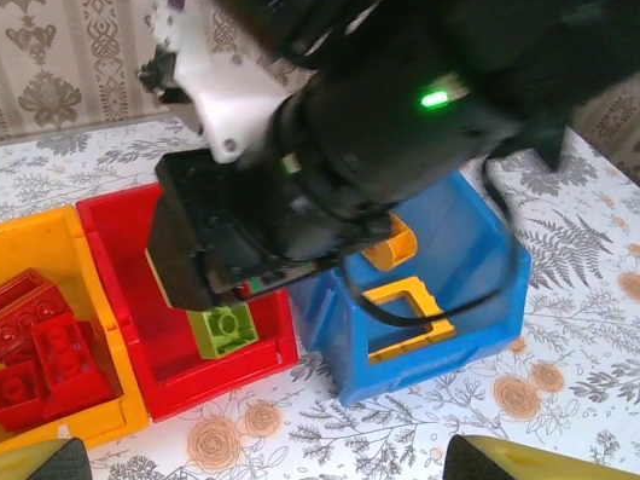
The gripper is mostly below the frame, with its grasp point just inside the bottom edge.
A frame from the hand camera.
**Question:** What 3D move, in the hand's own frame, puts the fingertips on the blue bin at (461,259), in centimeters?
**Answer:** right 17 centimeters, then down 8 centimeters, then forward 30 centimeters

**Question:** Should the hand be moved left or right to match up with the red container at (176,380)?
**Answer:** left

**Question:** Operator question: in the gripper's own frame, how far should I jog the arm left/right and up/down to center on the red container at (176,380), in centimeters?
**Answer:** left 6 centimeters, then down 13 centimeters

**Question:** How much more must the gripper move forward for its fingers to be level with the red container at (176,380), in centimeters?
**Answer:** 20 centimeters

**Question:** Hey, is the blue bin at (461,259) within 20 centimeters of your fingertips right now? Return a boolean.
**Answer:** false

